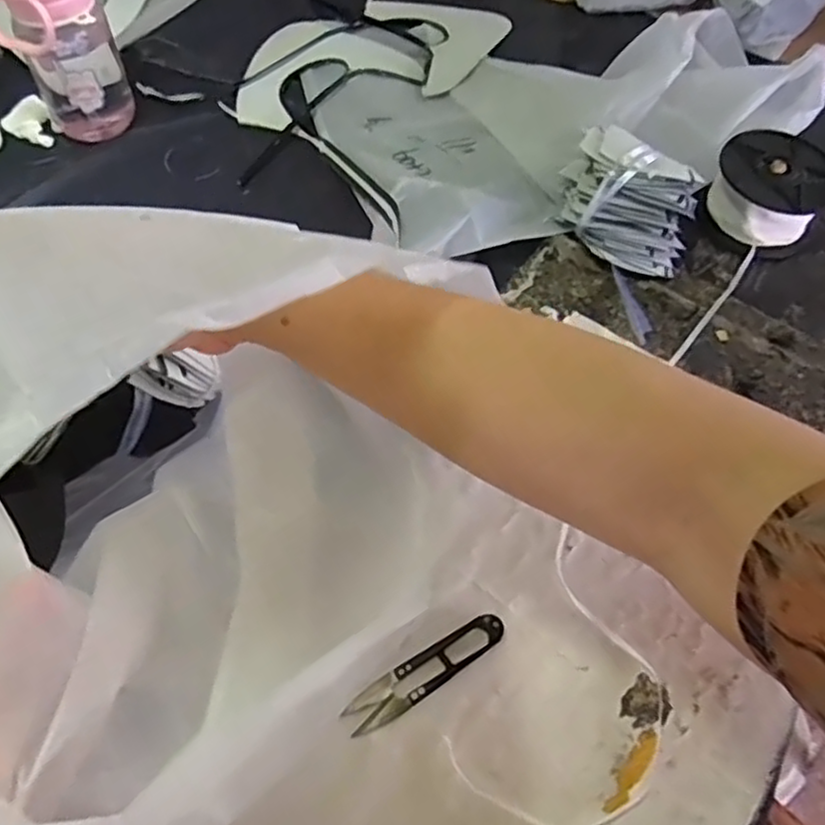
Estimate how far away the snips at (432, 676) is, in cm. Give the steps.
Edge pixels: (343, 720), (499, 616)
Real span ~ 10.8 cm
Span in pixels = sqrt((499 - 343)**2 + (720 - 616)**2) = 187 px
Focal length ~ 680 px
Depth = focal length * real span / span in pixels = 680 * 10.8 / 187 = 39.3 cm
